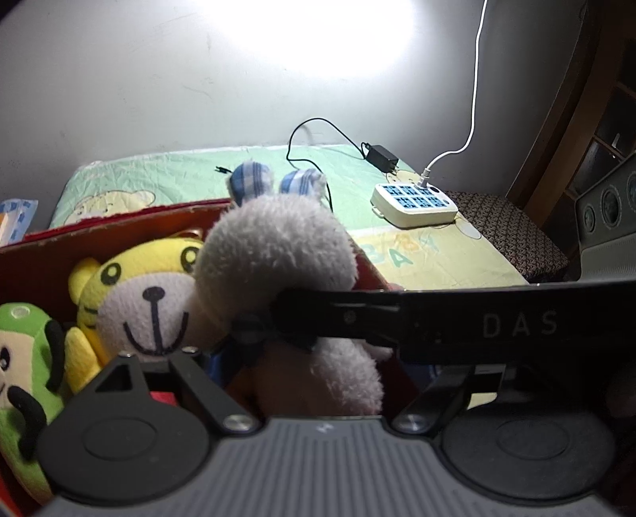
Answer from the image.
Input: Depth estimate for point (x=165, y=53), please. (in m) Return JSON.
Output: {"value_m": 0.368}
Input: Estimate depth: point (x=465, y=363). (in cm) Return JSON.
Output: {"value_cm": 7.1}
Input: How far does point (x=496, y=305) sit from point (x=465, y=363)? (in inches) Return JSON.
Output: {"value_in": 0.7}
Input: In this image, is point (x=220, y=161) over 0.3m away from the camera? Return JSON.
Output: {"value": true}
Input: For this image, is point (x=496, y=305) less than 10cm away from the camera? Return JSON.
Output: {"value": true}
